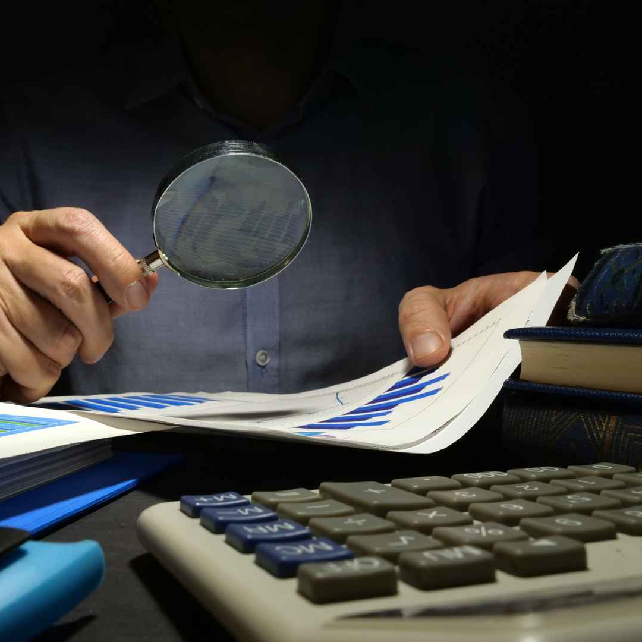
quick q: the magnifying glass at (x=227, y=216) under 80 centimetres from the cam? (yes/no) yes
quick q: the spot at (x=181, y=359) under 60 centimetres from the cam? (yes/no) no
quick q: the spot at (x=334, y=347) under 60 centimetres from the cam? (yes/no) no
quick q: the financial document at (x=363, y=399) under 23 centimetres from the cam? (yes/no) no
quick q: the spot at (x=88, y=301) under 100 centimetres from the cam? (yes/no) yes
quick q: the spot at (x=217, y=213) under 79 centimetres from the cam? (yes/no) yes
